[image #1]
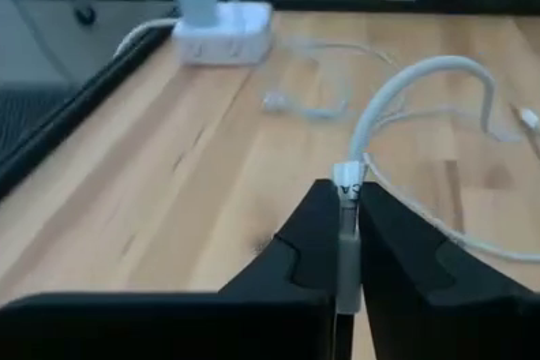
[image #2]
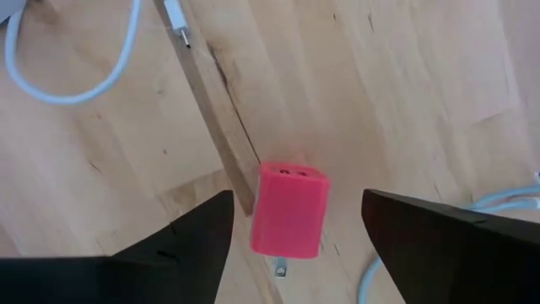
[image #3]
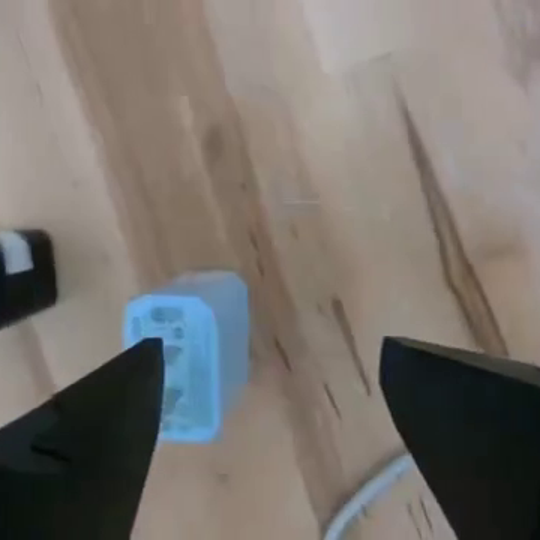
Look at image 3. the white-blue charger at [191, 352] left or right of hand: Left
